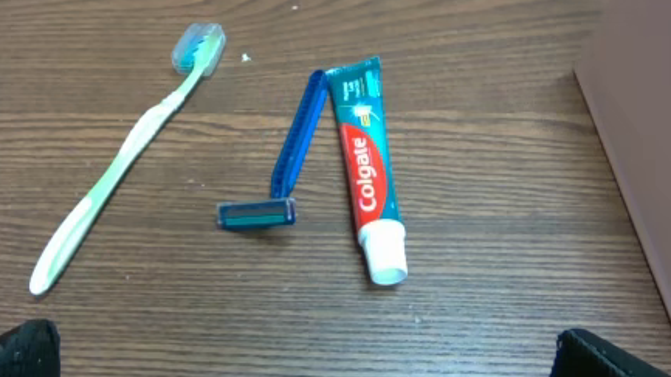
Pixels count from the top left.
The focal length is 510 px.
To get the green toothbrush at (118, 168) out of the picture by the longest sideways route, do I slide it right or left?
A. left B. right
Answer: B
Which way, right or left, should the view swing so the shot moves off the green toothbrush at (118, 168) and onto the blue razor at (290, 157)?
A. left B. right
Answer: B
